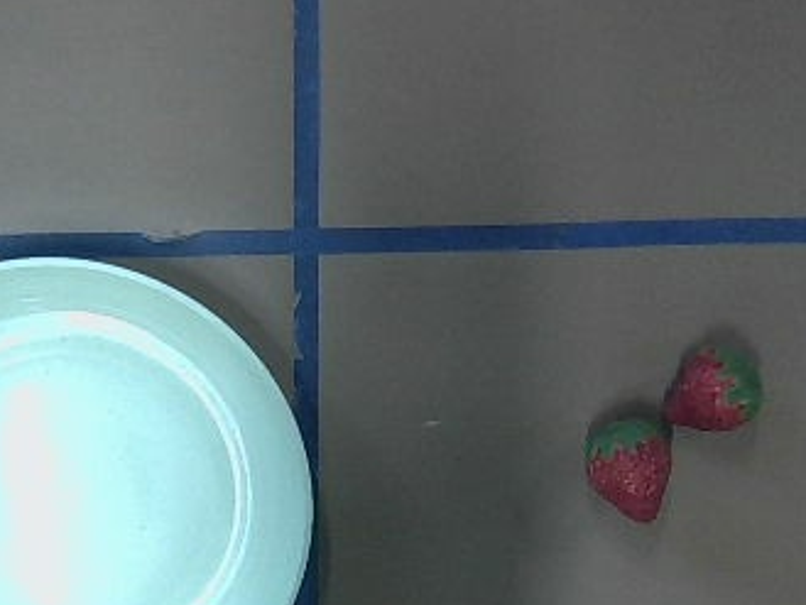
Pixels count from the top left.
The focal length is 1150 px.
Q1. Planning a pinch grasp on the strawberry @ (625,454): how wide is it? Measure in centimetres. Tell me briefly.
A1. About 3.1 centimetres.

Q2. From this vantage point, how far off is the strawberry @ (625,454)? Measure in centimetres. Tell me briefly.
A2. The depth is 43.9 centimetres.

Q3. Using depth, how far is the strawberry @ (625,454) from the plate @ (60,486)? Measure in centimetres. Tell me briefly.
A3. I'd say 22.2 centimetres.

